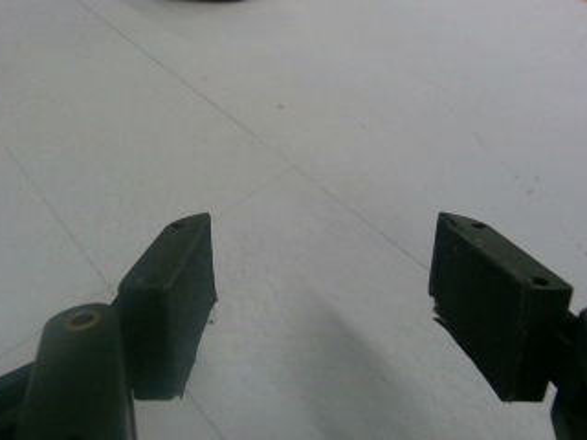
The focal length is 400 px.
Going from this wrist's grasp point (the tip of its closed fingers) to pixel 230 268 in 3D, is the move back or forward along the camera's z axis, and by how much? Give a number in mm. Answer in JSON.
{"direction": "forward", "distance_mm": 38}

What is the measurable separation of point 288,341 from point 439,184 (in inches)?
4.03

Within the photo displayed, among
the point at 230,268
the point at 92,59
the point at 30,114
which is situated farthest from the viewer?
the point at 92,59

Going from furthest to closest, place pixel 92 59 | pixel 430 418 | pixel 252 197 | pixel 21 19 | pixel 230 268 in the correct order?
pixel 21 19 → pixel 92 59 → pixel 252 197 → pixel 230 268 → pixel 430 418

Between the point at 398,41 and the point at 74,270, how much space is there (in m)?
0.231

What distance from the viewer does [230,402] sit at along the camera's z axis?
4.81 inches

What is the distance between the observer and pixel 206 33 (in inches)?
9.86

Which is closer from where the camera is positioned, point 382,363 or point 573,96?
point 382,363

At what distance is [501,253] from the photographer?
0.079 meters

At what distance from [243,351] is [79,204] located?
9.4 cm

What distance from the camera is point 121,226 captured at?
15.9cm

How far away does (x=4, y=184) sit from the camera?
0.168m

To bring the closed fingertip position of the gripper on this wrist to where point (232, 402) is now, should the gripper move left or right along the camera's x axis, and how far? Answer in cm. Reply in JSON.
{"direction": "left", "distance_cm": 2.6}

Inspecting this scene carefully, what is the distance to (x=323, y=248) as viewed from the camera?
0.159 meters

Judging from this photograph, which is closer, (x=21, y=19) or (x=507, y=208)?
(x=507, y=208)

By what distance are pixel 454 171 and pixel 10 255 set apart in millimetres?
192

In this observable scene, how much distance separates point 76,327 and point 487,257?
7.6cm

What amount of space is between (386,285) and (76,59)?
212mm

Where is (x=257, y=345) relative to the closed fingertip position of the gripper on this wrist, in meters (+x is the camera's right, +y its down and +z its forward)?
(-0.019, 0.034, 0.021)

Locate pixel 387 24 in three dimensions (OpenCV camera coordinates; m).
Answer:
(0.064, -0.133, 0.272)

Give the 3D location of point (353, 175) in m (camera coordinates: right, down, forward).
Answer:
(0.027, -0.021, 0.184)

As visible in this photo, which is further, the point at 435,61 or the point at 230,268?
the point at 435,61

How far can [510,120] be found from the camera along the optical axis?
216 millimetres

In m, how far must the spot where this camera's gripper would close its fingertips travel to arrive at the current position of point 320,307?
0.039

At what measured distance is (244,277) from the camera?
14.9 cm

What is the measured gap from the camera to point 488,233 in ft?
0.290

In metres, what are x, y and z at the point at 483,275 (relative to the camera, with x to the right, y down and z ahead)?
(0.038, 0.011, 0.081)
